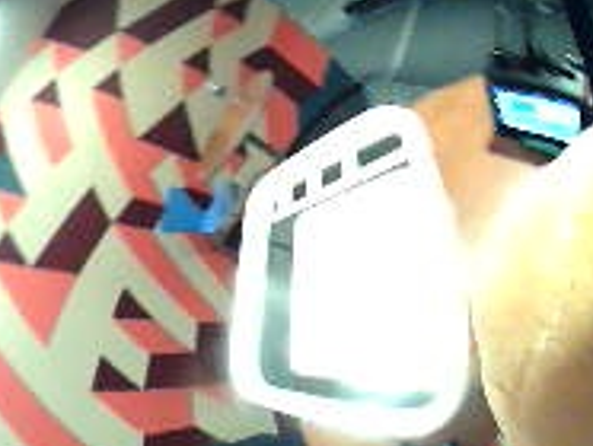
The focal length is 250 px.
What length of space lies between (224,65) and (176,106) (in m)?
0.591

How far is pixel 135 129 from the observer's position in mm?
1881

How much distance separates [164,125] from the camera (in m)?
2.014

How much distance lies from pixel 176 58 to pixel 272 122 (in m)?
1.159

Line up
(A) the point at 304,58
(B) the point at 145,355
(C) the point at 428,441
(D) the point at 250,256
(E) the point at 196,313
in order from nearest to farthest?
(C) the point at 428,441 → (D) the point at 250,256 → (B) the point at 145,355 → (E) the point at 196,313 → (A) the point at 304,58

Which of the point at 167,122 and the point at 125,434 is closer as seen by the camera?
the point at 125,434

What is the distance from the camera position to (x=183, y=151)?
7.078 feet

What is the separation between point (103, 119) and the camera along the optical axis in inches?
66.86

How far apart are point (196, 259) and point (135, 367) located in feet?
3.654

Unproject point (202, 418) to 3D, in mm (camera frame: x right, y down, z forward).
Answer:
(-526, 1042, 1033)

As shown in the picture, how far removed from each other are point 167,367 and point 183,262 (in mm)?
935

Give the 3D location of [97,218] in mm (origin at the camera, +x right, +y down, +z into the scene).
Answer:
(-1515, -70, 1579)

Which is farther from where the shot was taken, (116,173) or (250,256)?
(116,173)

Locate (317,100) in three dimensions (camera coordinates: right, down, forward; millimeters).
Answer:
(220, -1387, 2635)

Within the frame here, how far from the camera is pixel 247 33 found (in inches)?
79.59

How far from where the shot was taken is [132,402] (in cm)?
88.4

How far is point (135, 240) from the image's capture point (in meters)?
1.742

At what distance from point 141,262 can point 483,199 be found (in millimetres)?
2015

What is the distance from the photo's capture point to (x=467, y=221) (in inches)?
11.22

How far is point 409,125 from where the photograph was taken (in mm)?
270

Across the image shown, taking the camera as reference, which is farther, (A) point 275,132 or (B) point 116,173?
(A) point 275,132

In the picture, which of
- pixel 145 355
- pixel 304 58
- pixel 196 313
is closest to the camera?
pixel 145 355

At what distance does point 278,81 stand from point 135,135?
1476 mm
